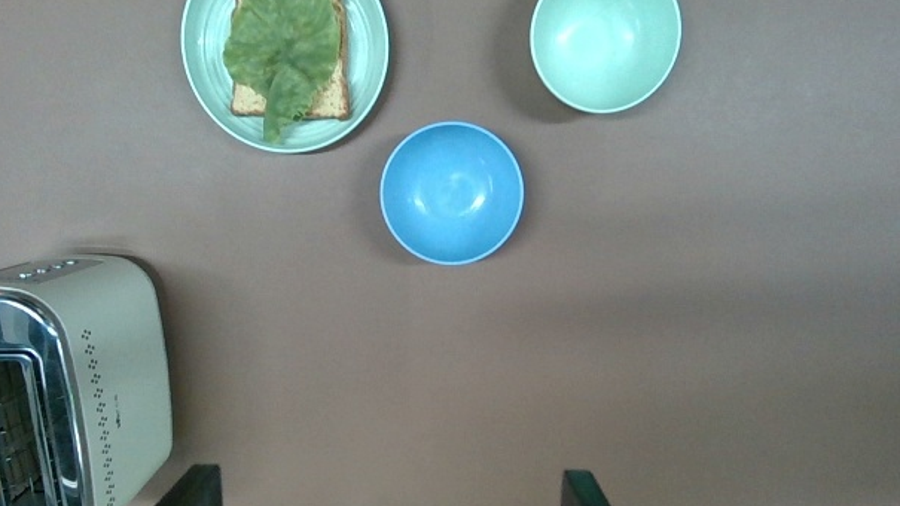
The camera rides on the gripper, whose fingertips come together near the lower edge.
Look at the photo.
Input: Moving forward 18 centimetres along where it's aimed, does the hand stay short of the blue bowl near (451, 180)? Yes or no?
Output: Yes.
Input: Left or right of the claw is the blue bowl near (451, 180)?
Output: Right.
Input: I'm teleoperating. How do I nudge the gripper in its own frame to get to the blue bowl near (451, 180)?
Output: 3.2 centimetres right / 12.8 centimetres up / 42.8 centimetres forward.
